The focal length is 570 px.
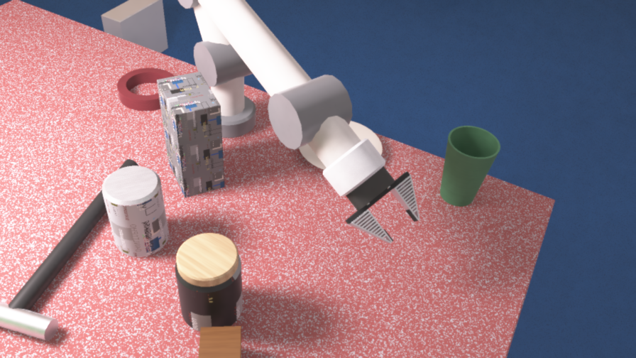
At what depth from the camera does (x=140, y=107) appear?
1.032 meters

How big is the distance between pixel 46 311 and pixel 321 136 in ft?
1.348

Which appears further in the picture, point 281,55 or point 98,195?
point 98,195

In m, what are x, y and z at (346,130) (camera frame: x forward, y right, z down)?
(0.711, 0.036, -0.060)

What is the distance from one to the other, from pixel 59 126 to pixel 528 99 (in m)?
1.901

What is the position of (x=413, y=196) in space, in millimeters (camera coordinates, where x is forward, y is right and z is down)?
(726, 121, 22)

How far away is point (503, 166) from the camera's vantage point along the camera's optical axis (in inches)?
79.62

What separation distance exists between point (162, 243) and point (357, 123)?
414 millimetres

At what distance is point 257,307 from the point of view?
2.461ft

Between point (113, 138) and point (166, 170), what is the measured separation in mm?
127

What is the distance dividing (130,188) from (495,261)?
0.521 meters

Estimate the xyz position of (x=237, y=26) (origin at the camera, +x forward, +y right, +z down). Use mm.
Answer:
(796, -112, -211)

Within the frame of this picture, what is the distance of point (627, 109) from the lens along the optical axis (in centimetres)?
234.4

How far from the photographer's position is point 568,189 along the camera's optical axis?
1959mm

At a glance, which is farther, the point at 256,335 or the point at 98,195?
the point at 98,195

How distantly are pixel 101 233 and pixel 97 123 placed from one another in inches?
10.25

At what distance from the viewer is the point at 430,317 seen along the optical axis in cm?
75.8

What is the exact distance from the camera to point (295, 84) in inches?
28.41

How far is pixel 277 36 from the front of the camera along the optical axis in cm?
257.2

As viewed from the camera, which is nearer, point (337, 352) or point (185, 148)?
point (337, 352)

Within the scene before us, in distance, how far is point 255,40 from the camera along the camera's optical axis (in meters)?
0.774
